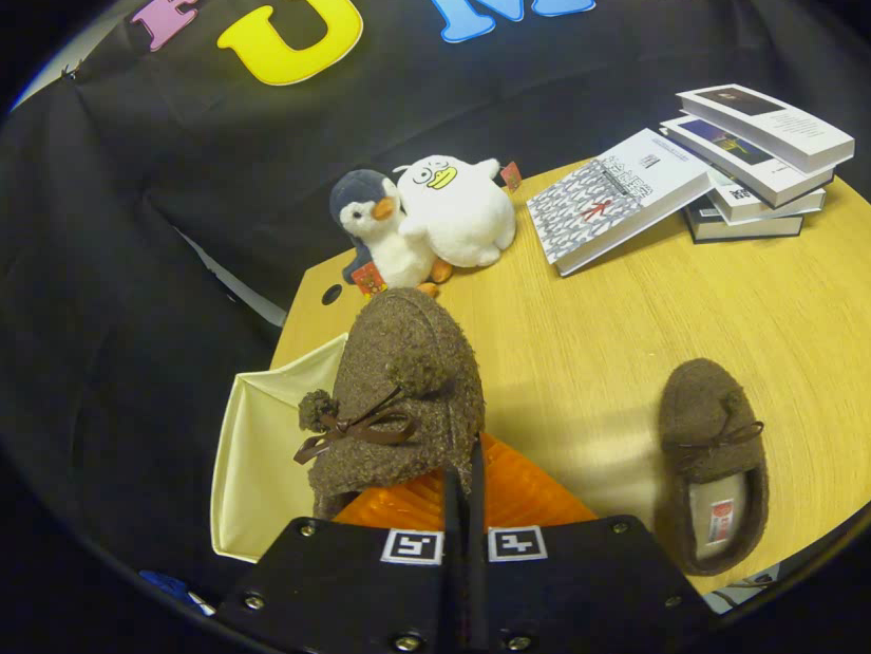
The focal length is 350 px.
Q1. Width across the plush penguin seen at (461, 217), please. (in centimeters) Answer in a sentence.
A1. The width across the plush penguin seen at (461, 217) works out to 15.4 cm.

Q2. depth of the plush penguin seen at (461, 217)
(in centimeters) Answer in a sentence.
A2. Along the camera's viewing axis, the plush penguin seen at (461, 217) is 46.9 cm out.

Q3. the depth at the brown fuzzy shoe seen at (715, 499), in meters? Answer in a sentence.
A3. Seen from the camera, the brown fuzzy shoe seen at (715, 499) lies at a depth of 0.184 m.

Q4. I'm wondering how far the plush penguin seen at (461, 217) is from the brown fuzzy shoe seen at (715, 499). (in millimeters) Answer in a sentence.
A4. The vector from the brown fuzzy shoe seen at (715, 499) to the plush penguin seen at (461, 217) has a length of 483 mm.

